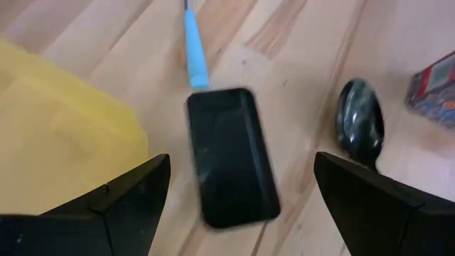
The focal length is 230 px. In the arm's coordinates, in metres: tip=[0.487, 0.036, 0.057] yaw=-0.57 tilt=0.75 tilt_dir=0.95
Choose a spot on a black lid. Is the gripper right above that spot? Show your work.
Black lid: pixel (232, 154)
Where the gripper would land: (248, 166)
Gap right in the picture ≈ -0.009 m
Gap up in the picture ≈ 0.000 m
Picture right, in the arm's axes = (cos(yaw), sin(yaw)) = (cos(-0.57), sin(-0.57)) = (0.842, -0.540)
Picture up, in the arm's axes = (-sin(yaw), cos(yaw)) = (0.540, 0.842)
Move = gap right * picture right + gap up * picture up = -0.009 * (0.842, -0.540) + 0.000 * (0.540, 0.842) = (-0.008, 0.005) m
New position = tip + move = (0.487, 0.036) + (-0.008, 0.005) = (0.479, 0.041) m
Length of the move = sqrt((-0.008)^2 + 0.005^2) = 0.009 m
Lined up (within 0.02 m)? 0.009 < 0.02, so yes
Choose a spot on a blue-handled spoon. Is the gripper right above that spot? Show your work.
Blue-handled spoon: pixel (193, 48)
Where the gripper would land: (248, 166)
Gap right in the picture ≈ -0.036 m
Gap up in the picture ≈ 0.108 m
Picture right, in the arm's axes = (cos(yaw), sin(yaw)) = (cos(-0.57), sin(-0.57)) = (0.842, -0.540)
Picture up, in the arm's axes = (-sin(yaw), cos(yaw)) = (0.540, 0.842)
Move = gap right * picture right + gap up * picture up = -0.036 * (0.842, -0.540) + 0.108 * (0.540, 0.842) = (0.028, 0.110) m
New position = tip + move = (0.487, 0.036) + (0.028, 0.110) = (0.515, 0.146) m
Length of the move = sqrt(0.028^2 + 0.110^2) = 0.114 m
Lined up (within 0.02 m)? 0.114 >= 0.02, so no
